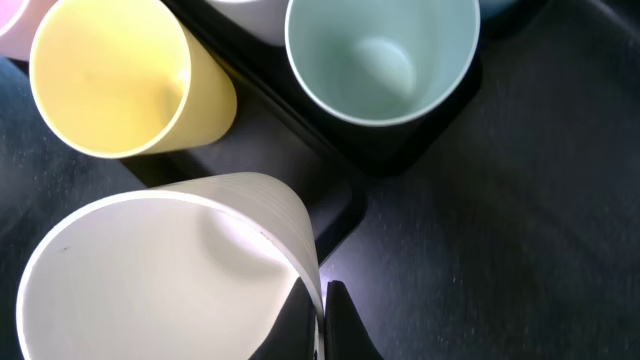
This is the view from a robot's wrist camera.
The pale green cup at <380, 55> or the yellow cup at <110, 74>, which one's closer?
yellow cup
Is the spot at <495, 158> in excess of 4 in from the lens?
Yes
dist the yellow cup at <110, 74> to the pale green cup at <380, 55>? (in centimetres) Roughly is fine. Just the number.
16
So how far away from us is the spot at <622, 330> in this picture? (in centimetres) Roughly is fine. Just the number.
21
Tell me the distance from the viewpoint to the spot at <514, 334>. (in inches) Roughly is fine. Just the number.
9
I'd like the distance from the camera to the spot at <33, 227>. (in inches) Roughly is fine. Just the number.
10
